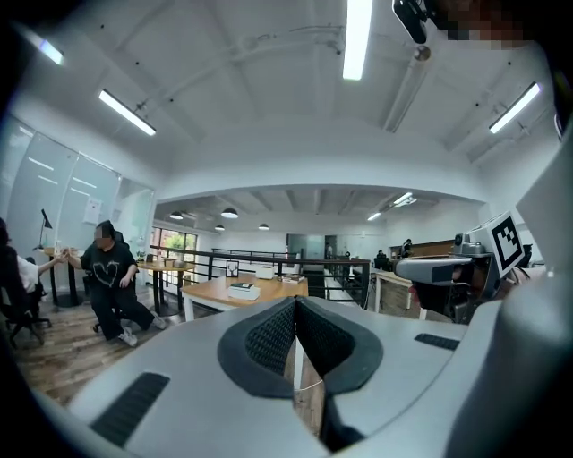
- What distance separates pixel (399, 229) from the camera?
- 5.86 m.
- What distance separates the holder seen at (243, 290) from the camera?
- 0.88 m.
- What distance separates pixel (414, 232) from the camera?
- 5.01 m.
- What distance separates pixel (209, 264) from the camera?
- 2.15 m.
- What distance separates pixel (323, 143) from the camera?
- 2.17 m.
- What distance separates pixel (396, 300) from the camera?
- 2.56 m.
